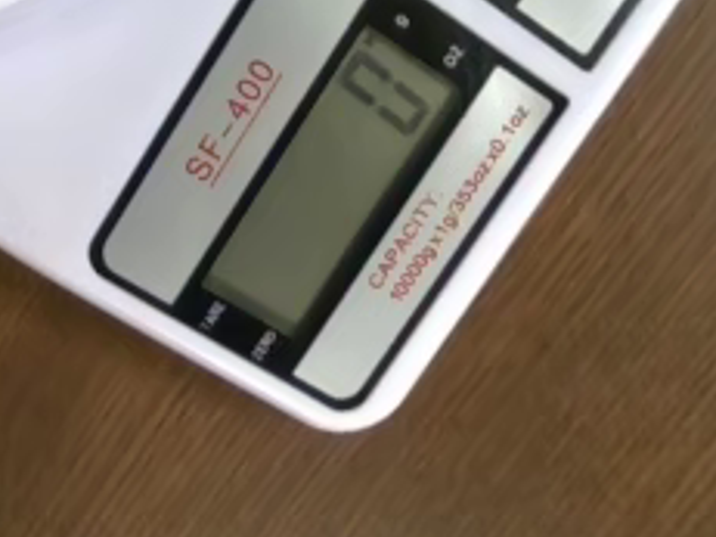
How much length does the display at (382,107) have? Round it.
5 centimetres.
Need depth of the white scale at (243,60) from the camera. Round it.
Roughly 17 centimetres.
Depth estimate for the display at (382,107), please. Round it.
17 centimetres from the camera.
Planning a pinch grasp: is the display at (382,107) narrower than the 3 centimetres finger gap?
yep
